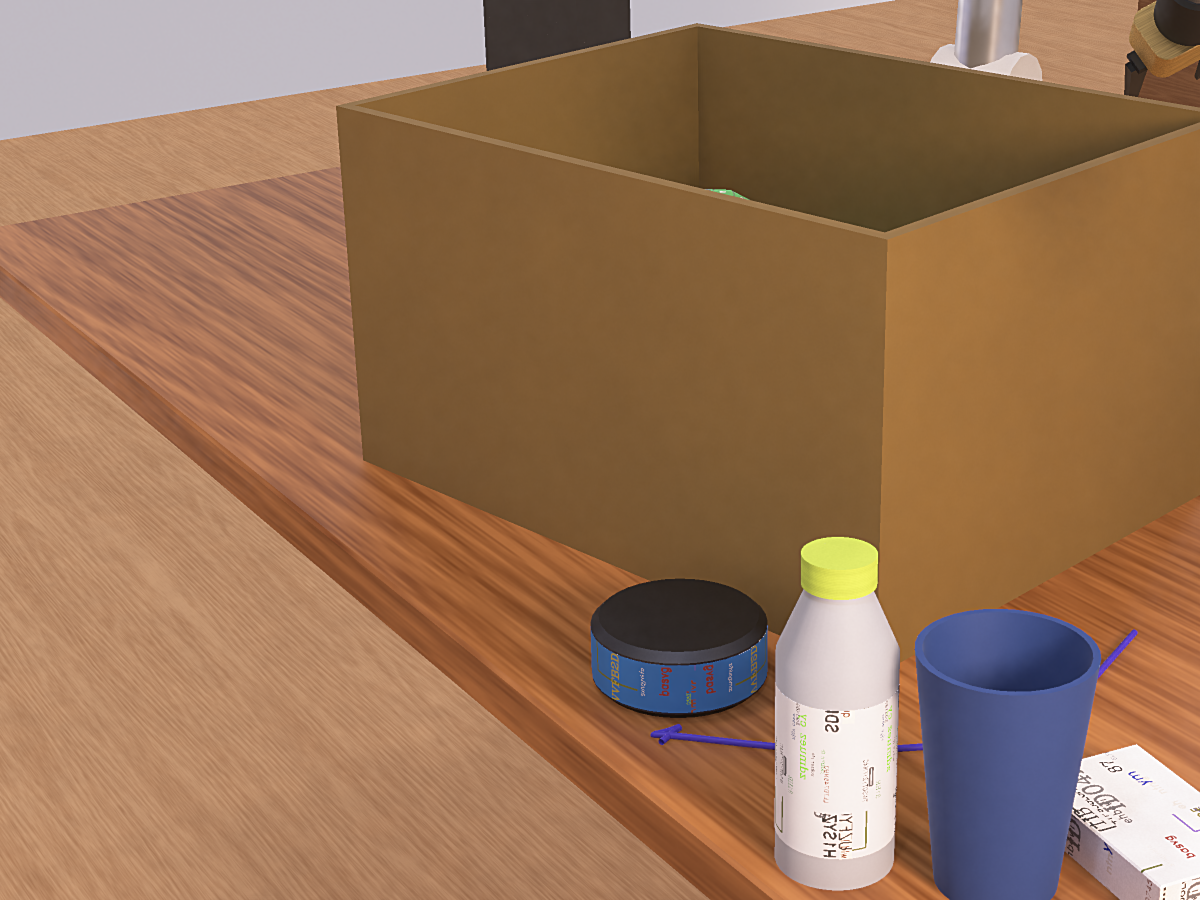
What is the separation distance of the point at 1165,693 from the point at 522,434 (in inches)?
14.76

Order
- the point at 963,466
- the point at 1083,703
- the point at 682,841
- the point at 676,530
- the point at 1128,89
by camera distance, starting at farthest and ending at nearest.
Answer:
the point at 1128,89
the point at 676,530
the point at 963,466
the point at 682,841
the point at 1083,703

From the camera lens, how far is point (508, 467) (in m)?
1.185

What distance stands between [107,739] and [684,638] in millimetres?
1720

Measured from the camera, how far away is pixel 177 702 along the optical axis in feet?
8.670

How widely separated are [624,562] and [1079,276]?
28.2 cm

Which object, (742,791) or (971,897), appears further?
(742,791)

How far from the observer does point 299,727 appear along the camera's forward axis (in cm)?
257.7

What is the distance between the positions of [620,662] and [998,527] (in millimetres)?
216

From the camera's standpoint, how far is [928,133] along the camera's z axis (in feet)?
4.174

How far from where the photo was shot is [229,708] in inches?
103.34

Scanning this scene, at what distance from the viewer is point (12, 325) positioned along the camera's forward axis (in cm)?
401.5

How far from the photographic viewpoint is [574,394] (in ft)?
3.688

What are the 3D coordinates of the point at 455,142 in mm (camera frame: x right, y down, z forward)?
(-78, -166, 1135)

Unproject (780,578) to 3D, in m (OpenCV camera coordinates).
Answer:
(0.090, 0.064, 1.050)

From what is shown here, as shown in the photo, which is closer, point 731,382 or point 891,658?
point 891,658

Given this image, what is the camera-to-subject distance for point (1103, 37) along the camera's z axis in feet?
20.171

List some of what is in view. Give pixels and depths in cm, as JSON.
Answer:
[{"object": "cup", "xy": [1002, 747], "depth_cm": 80.0}, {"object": "can", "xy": [679, 648], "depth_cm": 97.8}]
